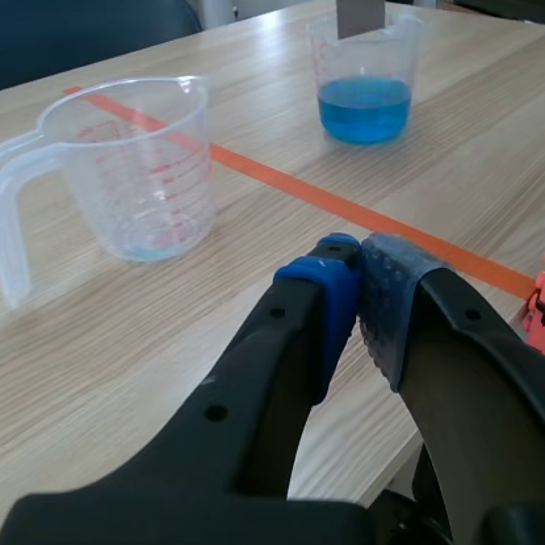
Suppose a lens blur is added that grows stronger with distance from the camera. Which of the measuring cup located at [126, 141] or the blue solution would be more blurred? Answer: the blue solution
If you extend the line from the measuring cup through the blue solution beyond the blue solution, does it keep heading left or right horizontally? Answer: right
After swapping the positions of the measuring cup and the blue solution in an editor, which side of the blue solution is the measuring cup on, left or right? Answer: right
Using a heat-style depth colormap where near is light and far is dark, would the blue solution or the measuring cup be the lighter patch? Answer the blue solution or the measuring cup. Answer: the measuring cup
